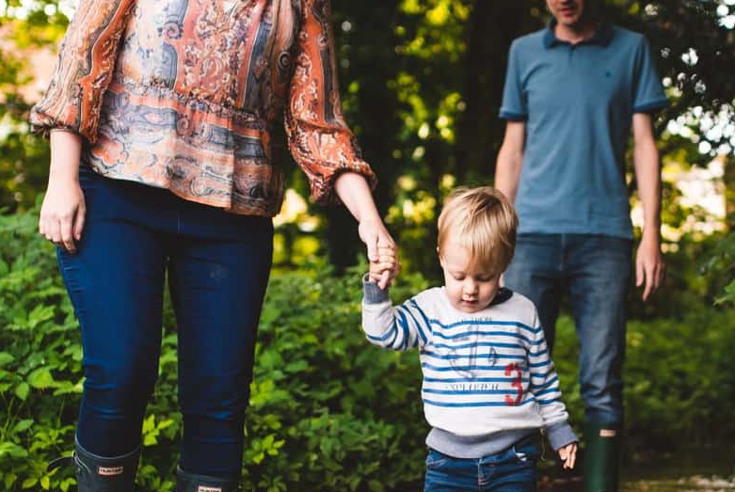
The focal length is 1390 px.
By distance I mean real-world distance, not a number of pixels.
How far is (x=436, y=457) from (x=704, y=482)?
12.1 feet

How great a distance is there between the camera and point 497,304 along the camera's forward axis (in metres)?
3.51

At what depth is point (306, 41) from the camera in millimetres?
3519

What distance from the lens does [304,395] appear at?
17.4 feet

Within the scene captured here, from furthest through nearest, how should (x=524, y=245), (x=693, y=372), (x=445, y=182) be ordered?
(x=445, y=182), (x=693, y=372), (x=524, y=245)

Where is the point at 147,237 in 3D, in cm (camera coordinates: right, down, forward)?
(-51, -2, 334)

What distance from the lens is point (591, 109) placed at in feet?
15.2

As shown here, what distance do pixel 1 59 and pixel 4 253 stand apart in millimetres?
13286

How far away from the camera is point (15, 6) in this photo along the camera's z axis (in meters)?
15.2

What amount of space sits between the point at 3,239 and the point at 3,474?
1.35m

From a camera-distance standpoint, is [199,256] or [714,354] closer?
[199,256]

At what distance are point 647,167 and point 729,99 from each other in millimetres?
5232

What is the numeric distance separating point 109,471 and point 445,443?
2.65 feet

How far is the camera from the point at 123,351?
3.33 m

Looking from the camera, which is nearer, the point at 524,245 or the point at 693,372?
the point at 524,245

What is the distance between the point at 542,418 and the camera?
3460 millimetres

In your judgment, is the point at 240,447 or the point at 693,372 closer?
the point at 240,447

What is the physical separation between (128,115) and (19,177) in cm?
1456

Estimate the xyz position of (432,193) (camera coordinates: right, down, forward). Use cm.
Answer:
(70, -57, 1492)

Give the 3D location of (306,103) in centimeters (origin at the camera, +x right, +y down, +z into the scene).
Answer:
(-15, -36, 355)

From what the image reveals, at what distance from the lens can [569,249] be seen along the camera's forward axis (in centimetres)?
457

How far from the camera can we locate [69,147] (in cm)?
326

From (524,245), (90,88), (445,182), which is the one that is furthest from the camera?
(445,182)
